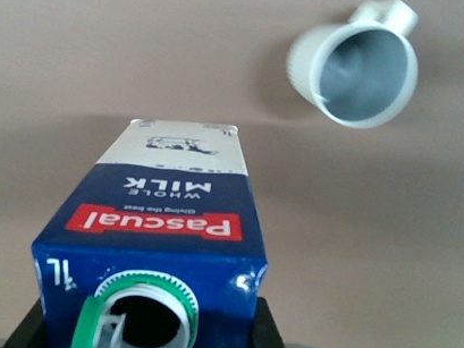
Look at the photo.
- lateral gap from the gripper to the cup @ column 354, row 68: 180 mm to the right.
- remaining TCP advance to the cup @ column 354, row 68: 278 mm.
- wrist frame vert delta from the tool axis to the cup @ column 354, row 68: 133 mm up.
